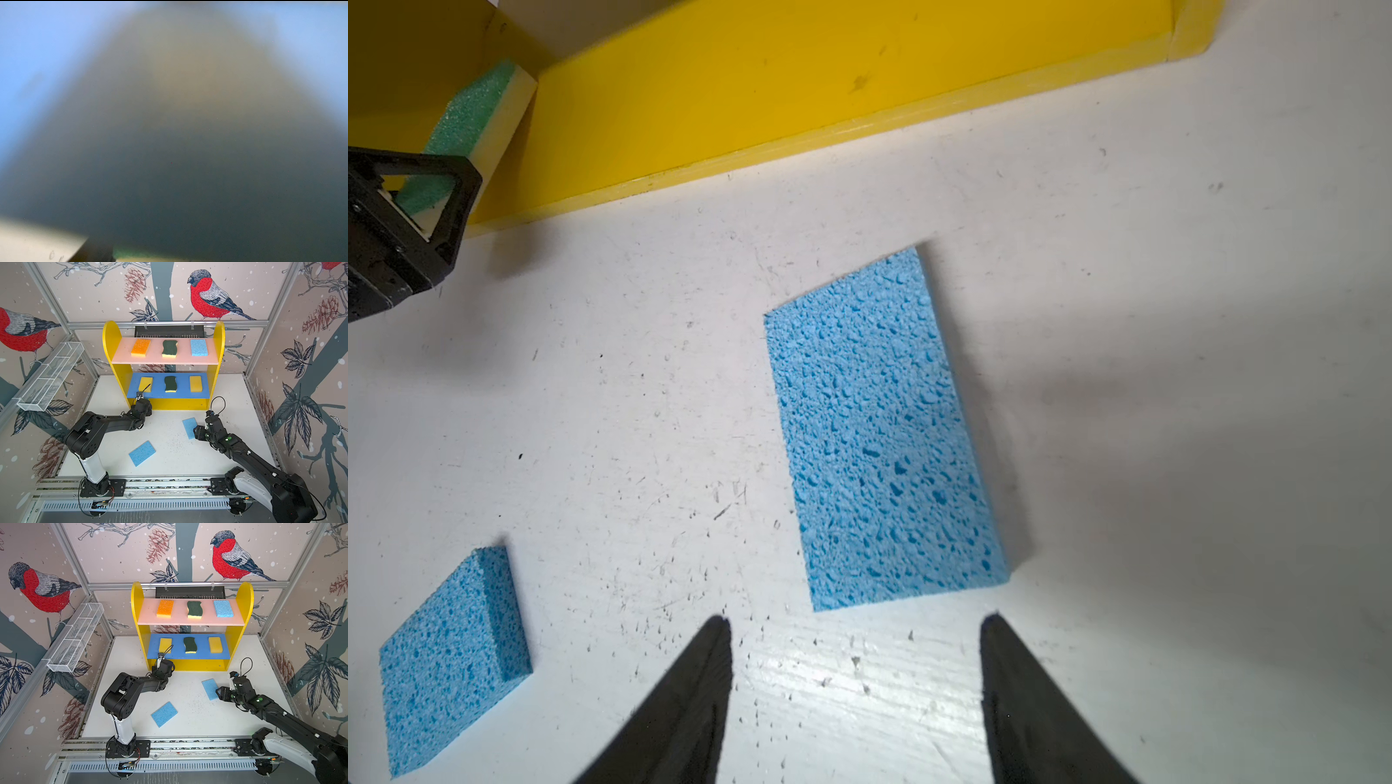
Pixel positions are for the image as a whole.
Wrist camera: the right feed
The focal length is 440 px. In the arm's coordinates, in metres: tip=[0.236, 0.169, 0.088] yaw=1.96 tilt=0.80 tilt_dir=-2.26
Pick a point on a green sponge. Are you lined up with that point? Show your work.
Green sponge: at (468, 114)
Going straight down, the gripper lands at: (933, 580)
Error right in the picture ≈ -0.312 m
Error up in the picture ≈ 0.267 m
Picture right, in the arm's axes = (cos(yaw), sin(yaw)) = (cos(1.96), sin(1.96)) = (-0.379, 0.925)
Picture up, in the arm's axes = (-sin(yaw), cos(yaw)) = (-0.925, -0.379)
Move = error right × picture right + error up × picture up = -0.312 × (-0.379, 0.925) + 0.267 × (-0.925, -0.379) = (-0.129, -0.390) m
New position = tip + move = (0.236, 0.169) + (-0.129, -0.390) = (0.107, -0.221) m
Distance to move = √((-0.129)² + (-0.390)²) = 0.411 m
Lined up (within 0.02 m)? 0.411 ≥ 0.02, so no
